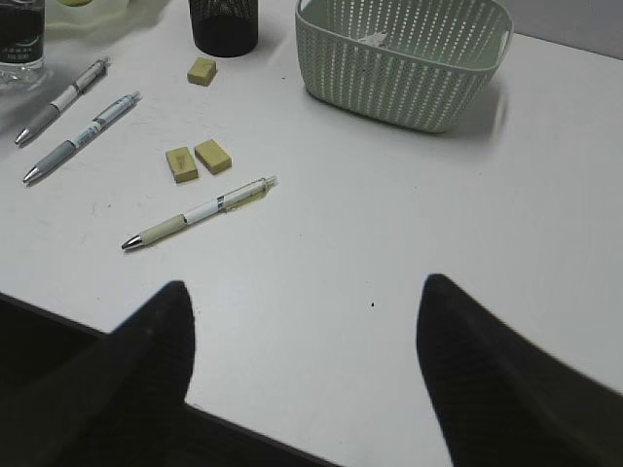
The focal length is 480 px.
Out of the spot at pixel [149, 419] and the spot at pixel [469, 260], the one further from the camera is the spot at pixel [469, 260].
Looking through the camera, the spot at pixel [72, 256] is about 0.386 m away.
From the lens, the spot at pixel [460, 167] is about 0.481 m away.
